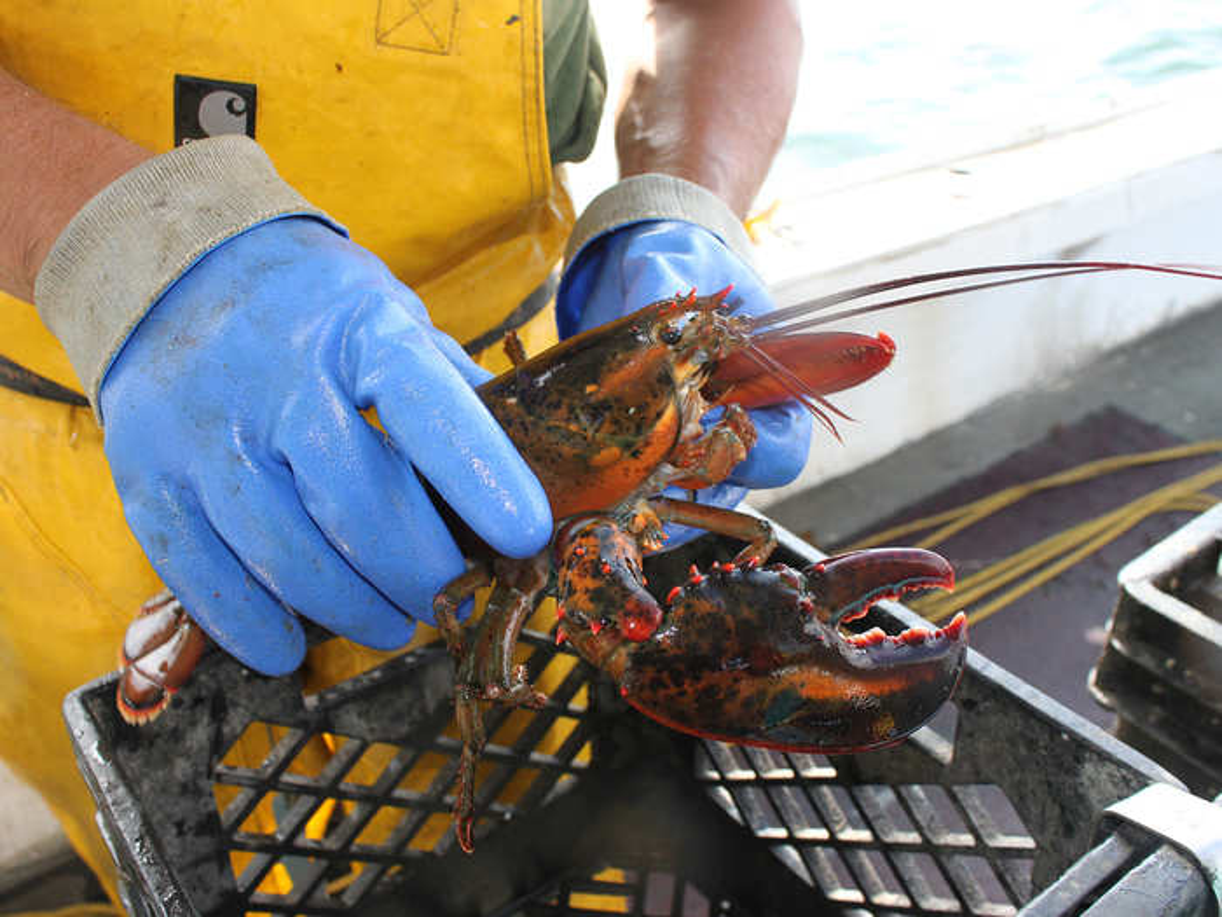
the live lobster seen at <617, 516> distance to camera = 0.563 m
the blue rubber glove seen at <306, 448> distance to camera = 0.483 m
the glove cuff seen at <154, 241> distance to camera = 0.495 m
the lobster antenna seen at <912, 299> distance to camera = 0.554 m
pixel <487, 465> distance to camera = 0.481 m
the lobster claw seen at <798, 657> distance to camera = 0.466 m
